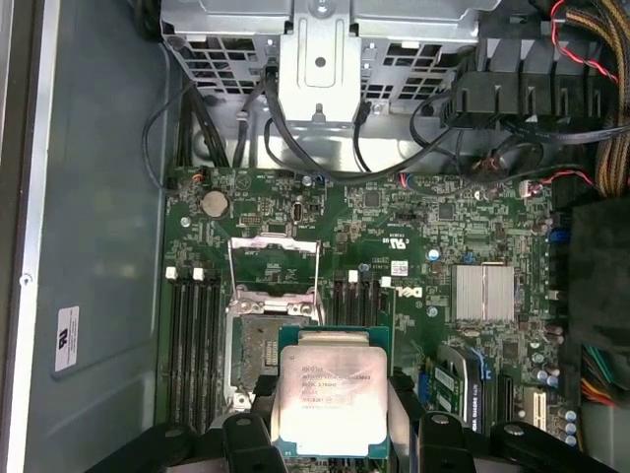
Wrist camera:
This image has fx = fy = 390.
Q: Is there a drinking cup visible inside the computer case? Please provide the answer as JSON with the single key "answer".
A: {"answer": "no"}
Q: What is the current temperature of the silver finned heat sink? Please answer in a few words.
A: The photo cannot show that.
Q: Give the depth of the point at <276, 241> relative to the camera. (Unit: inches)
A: I'd estimate 12.0 inches.
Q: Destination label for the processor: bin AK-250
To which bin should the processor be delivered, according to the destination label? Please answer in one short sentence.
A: The processor should be delivered to bin AK-250.
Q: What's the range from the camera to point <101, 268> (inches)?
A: 8.8 inches, roughly.
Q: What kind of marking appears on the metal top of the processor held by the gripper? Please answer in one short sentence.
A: The metal top bears several lines of small printed or etched text.
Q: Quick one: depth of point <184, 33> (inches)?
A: 9.3 inches.
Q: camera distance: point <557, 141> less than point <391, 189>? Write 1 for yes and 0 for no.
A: 1
